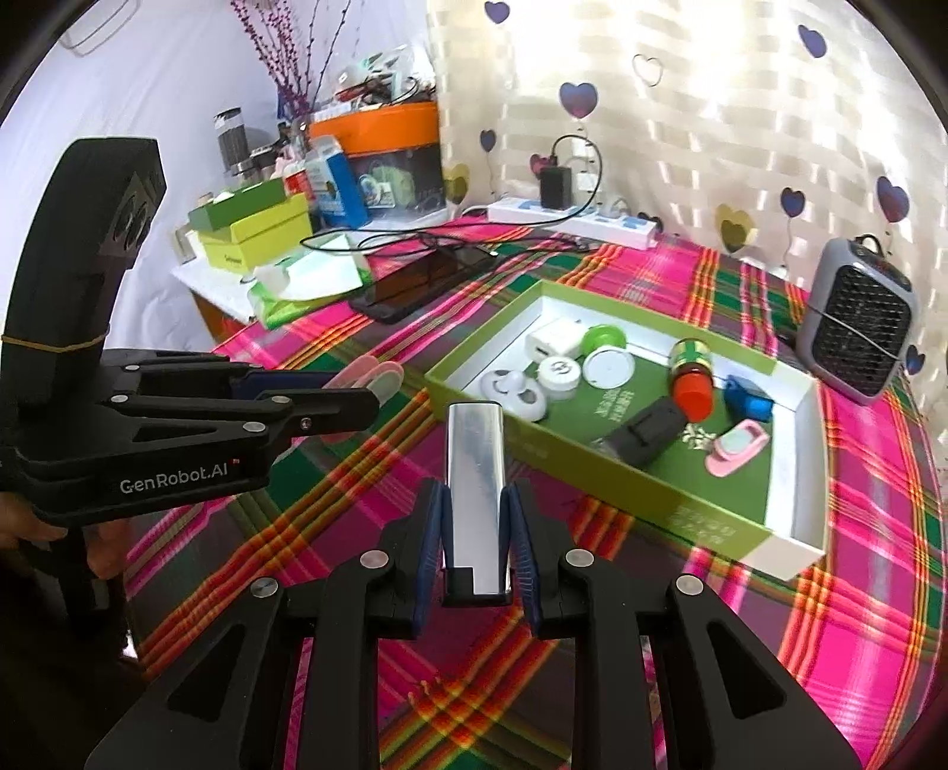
To push the small bottle seen at (689, 359) away from the silver bar, which side of the small bottle seen at (689, 359) does my hand go on, left or right, from the camera's view?
=> left
Would pushing the silver bar toward the small bottle seen at (689, 359) send it rightward in this image?
=> yes
Sorting objects by depth in ascending order, with depth measured from the camera, which comes last, the small bottle seen at (689, 359) or the silver bar?
=> the small bottle
